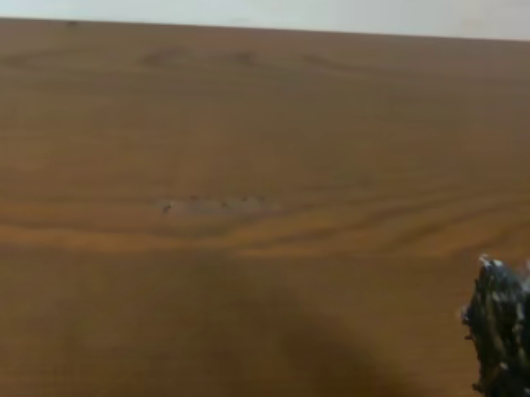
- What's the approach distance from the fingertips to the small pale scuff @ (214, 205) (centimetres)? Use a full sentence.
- The gripper's remaining advance to be level with the small pale scuff @ (214, 205) is 22.9 centimetres.
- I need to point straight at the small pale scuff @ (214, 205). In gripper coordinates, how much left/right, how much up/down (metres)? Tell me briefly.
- You'd move 0.013 metres right and 0.118 metres down.
